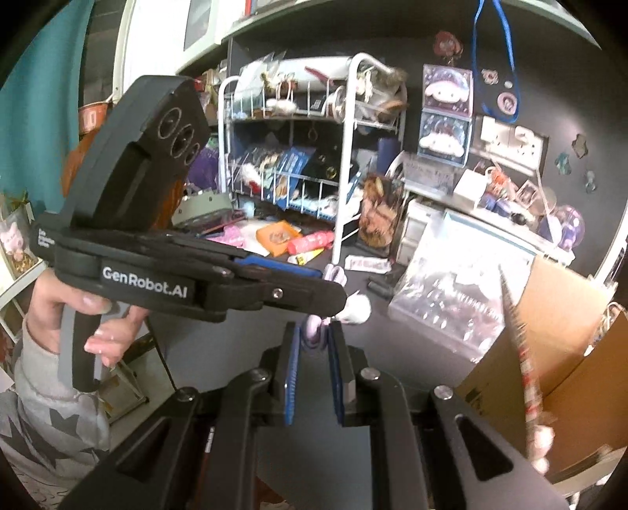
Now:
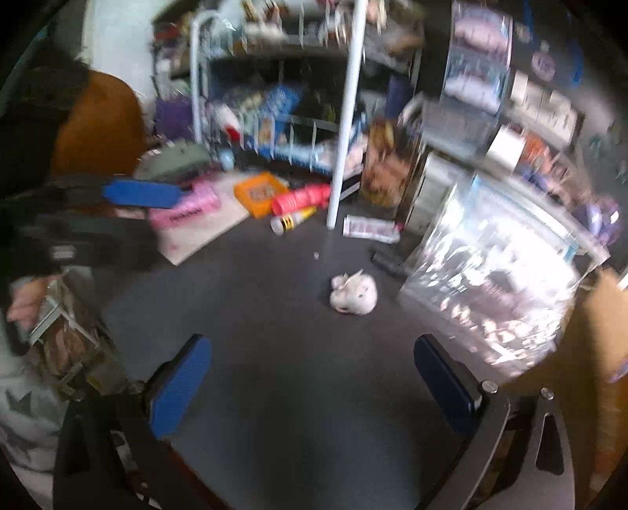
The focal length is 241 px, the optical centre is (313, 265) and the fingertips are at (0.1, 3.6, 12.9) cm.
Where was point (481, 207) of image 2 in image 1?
[453, 236]
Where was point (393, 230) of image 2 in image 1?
[386, 264]
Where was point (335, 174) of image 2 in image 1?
[337, 219]
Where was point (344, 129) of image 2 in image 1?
[343, 181]
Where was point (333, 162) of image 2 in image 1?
[336, 210]
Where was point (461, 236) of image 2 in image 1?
[437, 260]
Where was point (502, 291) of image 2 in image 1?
[474, 301]
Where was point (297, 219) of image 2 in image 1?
[308, 257]
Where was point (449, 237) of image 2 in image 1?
[426, 262]
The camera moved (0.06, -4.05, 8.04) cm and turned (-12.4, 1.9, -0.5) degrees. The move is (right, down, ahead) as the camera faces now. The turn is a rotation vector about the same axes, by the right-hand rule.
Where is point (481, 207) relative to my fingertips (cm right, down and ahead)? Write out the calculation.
In image 1: (453, 236)
Lens distortion: too large to triangulate
Depth by eye ≈ 23.0 cm
Right of the camera ≈ 20.1 cm
Down from the camera ≈ -6.8 cm
Offset = (right, down, depth) - fingertips = (20.1, -6.8, 23.0) - (0.1, 3.6, 12.9) = (20.0, -10.4, 10.1) cm
Between the fingers? no
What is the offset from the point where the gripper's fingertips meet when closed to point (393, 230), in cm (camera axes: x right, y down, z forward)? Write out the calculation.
In image 1: (386, 264)
Lens distortion: too large to triangulate
Depth by eye ≈ 35.0 cm
Right of the camera ≈ 12.2 cm
Down from the camera ≈ -5.3 cm
Offset = (right, down, depth) - fingertips = (12.2, -5.3, 35.0) - (0.1, 3.6, 12.9) = (12.1, -8.9, 22.1) cm
Between the fingers? no
